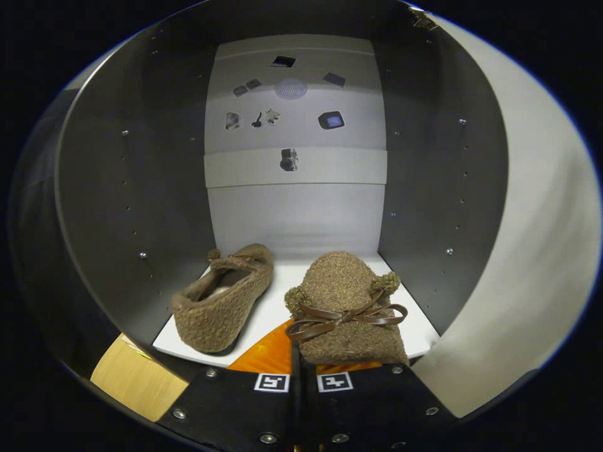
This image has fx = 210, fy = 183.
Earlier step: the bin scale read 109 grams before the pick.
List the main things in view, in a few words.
Two brown fuzzy slippers, black-and-white square markers, gripper parts, pictures on the back panel
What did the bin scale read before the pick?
109 grams
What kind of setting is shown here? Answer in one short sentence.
It is the inside of a box-like space with dark side walls, a pale back and a white floor.
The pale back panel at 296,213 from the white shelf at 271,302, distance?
About 0.188 m.
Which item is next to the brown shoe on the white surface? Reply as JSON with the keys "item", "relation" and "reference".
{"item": "brown slipper with a bow", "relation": "next to", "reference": "brown shoe"}
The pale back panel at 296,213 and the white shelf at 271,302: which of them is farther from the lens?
That would be the pale back panel.
